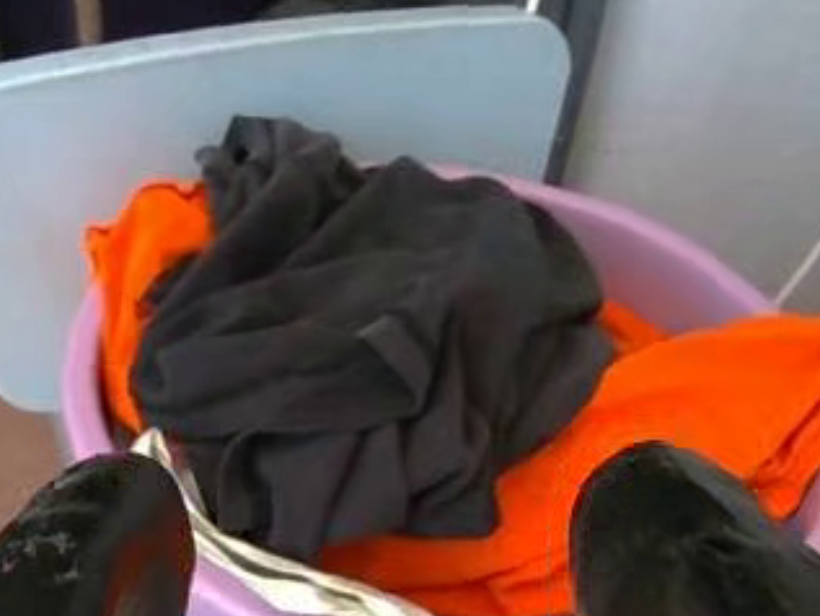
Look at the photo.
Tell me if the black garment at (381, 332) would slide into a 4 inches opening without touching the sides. No.
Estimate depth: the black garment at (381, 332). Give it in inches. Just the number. 14
